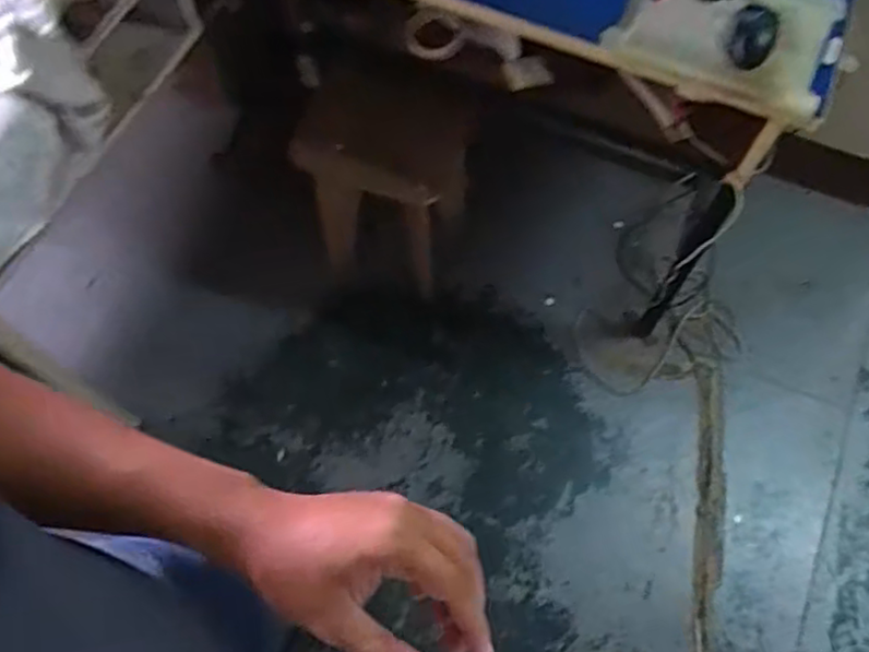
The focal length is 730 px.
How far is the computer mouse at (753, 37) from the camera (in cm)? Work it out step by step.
Opposite edges: (762, 5), (743, 71)
True size ≈ 9.7 cm
Size in the image = sqrt((762 - 743)^2 + (71 - 5)^2) = 69 px
Distance = focal length * true size / size in the image = 730 * 9.7 / 69 = 102.6 cm
